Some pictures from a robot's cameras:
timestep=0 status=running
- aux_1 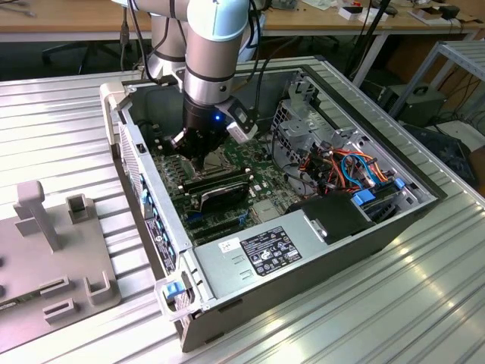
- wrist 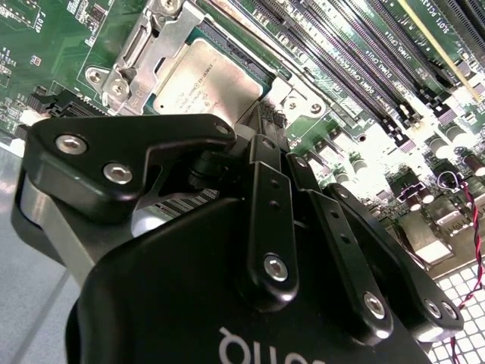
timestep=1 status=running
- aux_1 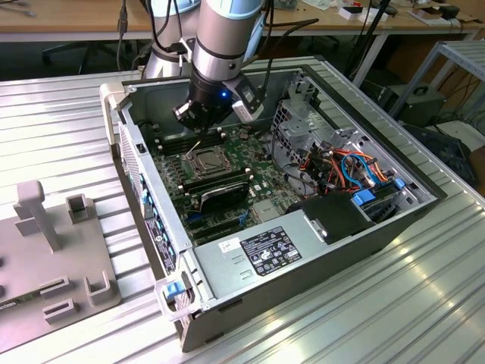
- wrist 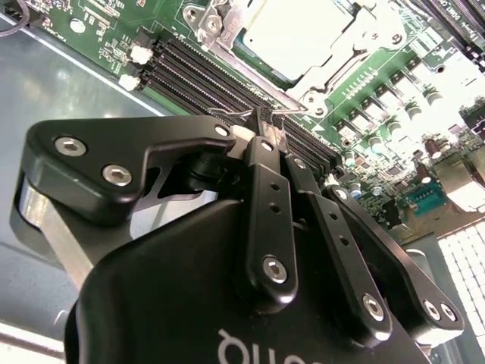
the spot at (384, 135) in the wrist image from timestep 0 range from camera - 16.1 cm
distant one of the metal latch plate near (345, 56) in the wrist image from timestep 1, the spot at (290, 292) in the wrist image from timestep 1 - the metal latch plate near (345, 56) in the wrist image from timestep 1
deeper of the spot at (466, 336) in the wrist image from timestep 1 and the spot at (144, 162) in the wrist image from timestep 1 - the spot at (466, 336) in the wrist image from timestep 1
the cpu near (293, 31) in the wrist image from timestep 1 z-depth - 15.5 cm
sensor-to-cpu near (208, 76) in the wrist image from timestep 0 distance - 13.7 cm
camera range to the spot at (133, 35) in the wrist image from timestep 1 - 17.6 cm
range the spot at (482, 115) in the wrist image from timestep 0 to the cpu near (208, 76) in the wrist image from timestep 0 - 14.0 cm
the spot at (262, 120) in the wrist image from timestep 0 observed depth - 14.3 cm
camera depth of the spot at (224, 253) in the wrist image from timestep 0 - 7.5 cm
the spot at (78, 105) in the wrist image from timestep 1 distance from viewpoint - 16.9 cm
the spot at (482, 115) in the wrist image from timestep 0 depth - 15.2 cm
